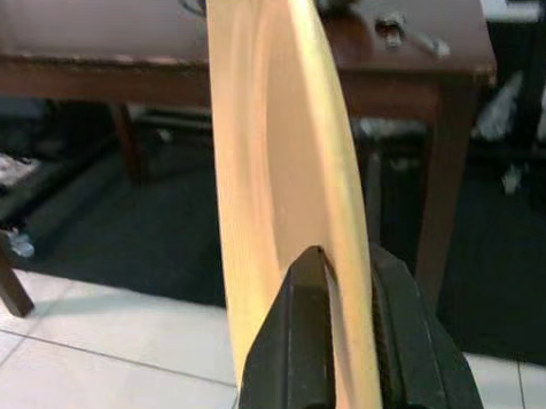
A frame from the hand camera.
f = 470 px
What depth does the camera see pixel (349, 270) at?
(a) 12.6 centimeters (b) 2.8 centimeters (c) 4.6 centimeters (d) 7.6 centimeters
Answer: (d)
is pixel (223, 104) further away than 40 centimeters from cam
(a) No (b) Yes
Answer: (a)
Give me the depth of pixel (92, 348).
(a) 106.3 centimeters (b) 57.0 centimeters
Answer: (a)
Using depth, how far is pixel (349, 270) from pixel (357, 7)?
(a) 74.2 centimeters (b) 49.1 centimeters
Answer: (a)
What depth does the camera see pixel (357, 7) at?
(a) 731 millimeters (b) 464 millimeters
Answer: (a)
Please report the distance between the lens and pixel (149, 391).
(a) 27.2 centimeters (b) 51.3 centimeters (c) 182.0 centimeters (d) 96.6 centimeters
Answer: (d)
